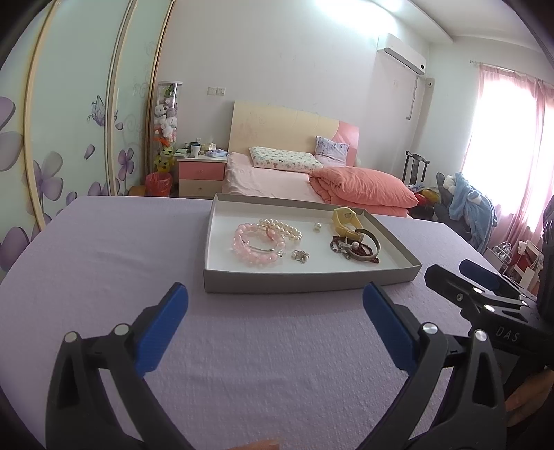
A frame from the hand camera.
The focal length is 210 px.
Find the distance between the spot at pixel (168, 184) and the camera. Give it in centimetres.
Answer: 170.2 centimetres
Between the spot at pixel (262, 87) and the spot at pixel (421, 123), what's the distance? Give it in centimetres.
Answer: 235.2 centimetres
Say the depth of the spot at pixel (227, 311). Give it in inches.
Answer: 8.0 inches
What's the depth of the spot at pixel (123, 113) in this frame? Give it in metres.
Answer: 1.118 metres
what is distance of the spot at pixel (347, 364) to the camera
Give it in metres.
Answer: 0.166 metres
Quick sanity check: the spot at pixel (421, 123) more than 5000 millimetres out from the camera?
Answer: no
